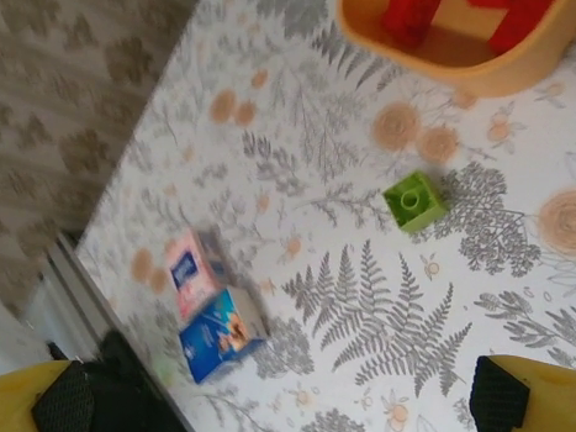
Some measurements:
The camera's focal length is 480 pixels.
1. Which of the gripper's sides, right or left, faces away from the lime green lego at [413, 200] from the wrist camera's view?
left
2. If the robot kept only the left half of the image, would the part of the orange tray at [454, 54] still be visible?
no
3. If the lime green lego at [413, 200] is the target, is a rightward correction in the camera view the wrong move?
no
